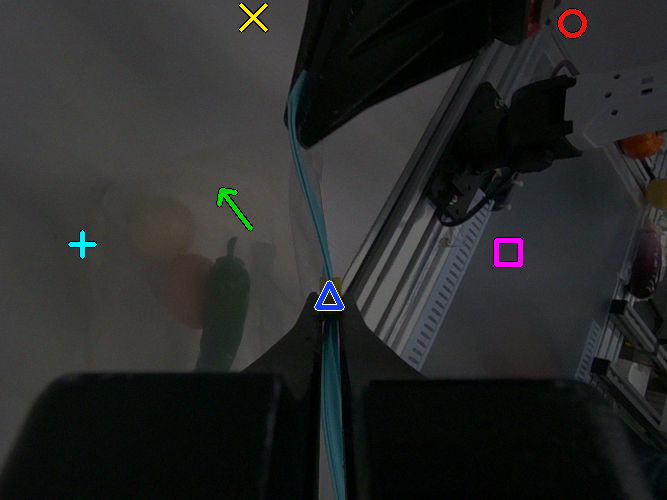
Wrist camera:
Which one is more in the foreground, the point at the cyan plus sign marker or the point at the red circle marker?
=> the point at the cyan plus sign marker
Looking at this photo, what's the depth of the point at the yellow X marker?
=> 38.5 centimetres
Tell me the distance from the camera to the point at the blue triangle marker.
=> 14.0 centimetres
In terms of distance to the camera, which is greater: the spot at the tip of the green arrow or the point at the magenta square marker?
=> the point at the magenta square marker
